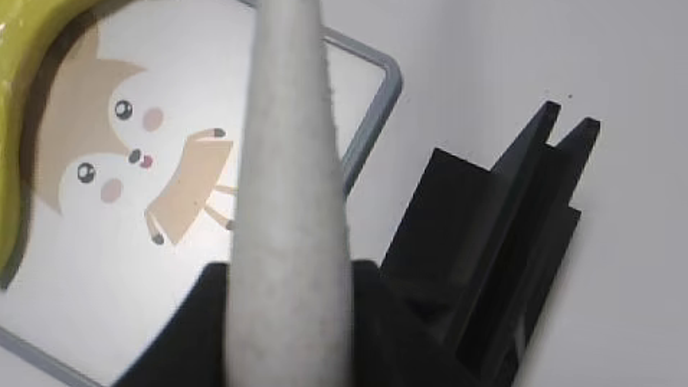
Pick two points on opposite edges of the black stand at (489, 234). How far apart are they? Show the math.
Real size ~ 7.6 cm
Edges: (412, 203), (558, 263)
Size in pixels = sqrt((558 - 412)**2 + (263 - 203)**2) = 158 px
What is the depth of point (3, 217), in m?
0.35
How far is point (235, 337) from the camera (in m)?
0.09
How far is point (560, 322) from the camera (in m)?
0.34
